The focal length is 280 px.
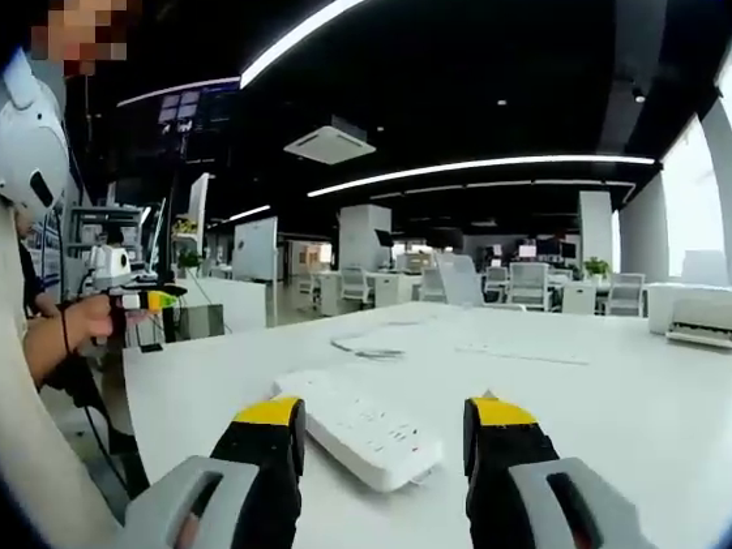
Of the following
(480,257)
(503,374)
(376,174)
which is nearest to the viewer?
(503,374)

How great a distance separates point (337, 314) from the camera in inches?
177.21

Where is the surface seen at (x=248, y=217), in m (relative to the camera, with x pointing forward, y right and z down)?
(5.652, -2.626, -1.273)

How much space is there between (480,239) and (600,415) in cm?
571.0

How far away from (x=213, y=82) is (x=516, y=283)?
10.402ft

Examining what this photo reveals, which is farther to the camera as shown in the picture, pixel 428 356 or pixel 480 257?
pixel 480 257

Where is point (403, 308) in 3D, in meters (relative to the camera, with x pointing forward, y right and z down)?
(1.091, 0.151, 0.136)

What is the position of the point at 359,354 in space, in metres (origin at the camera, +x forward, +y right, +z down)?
(0.525, -0.014, 0.156)

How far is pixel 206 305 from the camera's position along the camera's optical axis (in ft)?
5.975

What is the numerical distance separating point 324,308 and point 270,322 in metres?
2.089

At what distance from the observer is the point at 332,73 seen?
2.215 metres

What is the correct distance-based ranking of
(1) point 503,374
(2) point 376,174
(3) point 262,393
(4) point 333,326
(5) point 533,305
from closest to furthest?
(3) point 262,393, (1) point 503,374, (4) point 333,326, (5) point 533,305, (2) point 376,174

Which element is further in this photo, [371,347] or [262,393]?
[371,347]

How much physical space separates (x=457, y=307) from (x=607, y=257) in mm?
5110

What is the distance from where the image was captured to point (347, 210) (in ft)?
18.668

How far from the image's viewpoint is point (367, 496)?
16.0 centimetres

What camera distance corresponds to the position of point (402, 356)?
0.514m

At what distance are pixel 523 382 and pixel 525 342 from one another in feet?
0.811

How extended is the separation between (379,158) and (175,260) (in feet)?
11.608

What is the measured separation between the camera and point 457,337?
2.103ft

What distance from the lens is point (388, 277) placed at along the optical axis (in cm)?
389.1

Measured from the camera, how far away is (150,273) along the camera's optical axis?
2.257ft

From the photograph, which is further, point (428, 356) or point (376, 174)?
point (376, 174)
